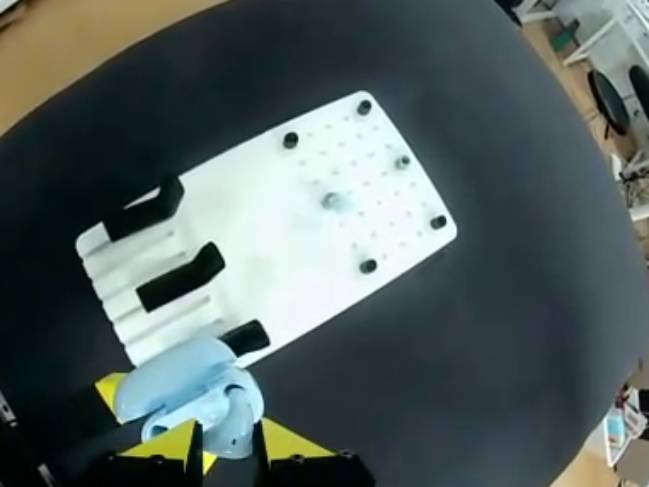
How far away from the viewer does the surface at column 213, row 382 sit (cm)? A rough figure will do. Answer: Roughly 11 cm from the viewpoint.
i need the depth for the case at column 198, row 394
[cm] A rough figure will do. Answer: Estimated at 11 cm.
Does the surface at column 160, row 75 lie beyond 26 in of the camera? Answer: no
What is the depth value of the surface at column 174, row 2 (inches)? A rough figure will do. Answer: The surface at column 174, row 2 sits about 45 in away.
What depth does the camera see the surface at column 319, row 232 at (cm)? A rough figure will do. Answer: The depth is 29 cm.
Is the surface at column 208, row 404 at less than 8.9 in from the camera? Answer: yes
